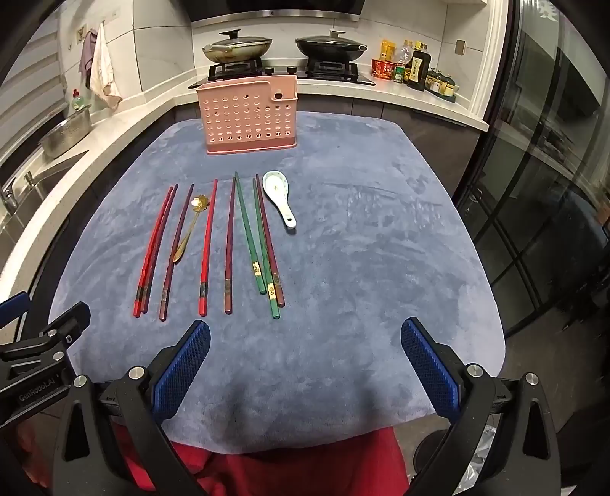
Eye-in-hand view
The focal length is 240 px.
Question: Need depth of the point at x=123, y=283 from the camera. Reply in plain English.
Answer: The camera sees the point at x=123, y=283 at a depth of 24.7 cm.

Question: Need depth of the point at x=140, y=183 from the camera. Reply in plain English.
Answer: The camera sees the point at x=140, y=183 at a depth of 37.6 cm.

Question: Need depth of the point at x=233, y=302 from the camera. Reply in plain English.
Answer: The camera sees the point at x=233, y=302 at a depth of 24.5 cm.

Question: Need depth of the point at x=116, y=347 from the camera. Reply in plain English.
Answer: The camera sees the point at x=116, y=347 at a depth of 19.6 cm.

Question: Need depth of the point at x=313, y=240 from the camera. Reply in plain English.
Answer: The camera sees the point at x=313, y=240 at a depth of 30.0 cm.

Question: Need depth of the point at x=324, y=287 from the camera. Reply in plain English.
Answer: The camera sees the point at x=324, y=287 at a depth of 26.1 cm.

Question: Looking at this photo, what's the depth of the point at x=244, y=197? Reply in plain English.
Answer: From the viewpoint of this photo, the point at x=244, y=197 is 34.7 cm away.

